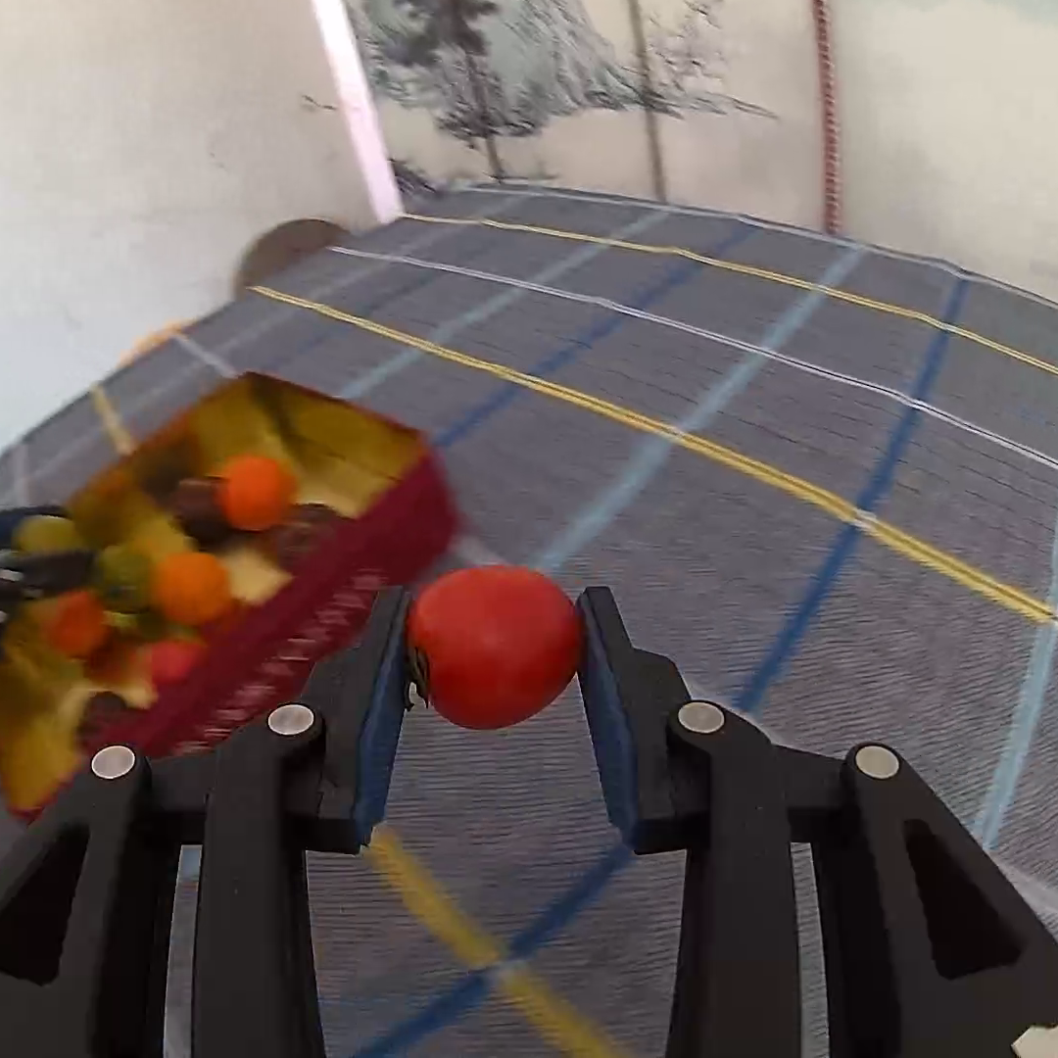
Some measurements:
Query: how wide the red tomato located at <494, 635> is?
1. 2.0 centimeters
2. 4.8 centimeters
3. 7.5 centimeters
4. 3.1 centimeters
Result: 4.
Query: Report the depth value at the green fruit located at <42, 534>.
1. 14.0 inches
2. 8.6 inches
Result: 2.
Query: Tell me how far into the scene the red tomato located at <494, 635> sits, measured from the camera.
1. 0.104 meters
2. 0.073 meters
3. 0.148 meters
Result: 1.
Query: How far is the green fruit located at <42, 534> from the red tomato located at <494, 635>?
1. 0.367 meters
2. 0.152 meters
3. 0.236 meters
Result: 3.
